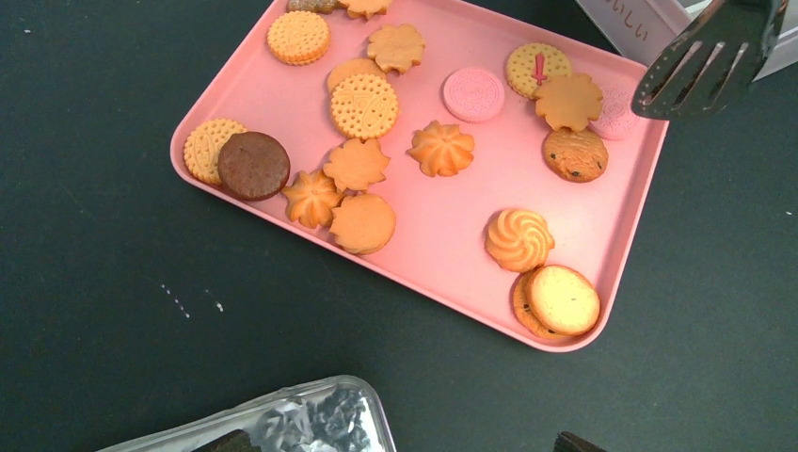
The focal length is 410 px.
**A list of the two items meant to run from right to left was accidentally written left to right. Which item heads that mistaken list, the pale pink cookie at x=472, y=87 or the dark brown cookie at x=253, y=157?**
the dark brown cookie

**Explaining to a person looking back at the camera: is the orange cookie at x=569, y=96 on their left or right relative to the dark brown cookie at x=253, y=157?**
left

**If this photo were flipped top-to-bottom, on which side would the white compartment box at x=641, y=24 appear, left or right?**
right

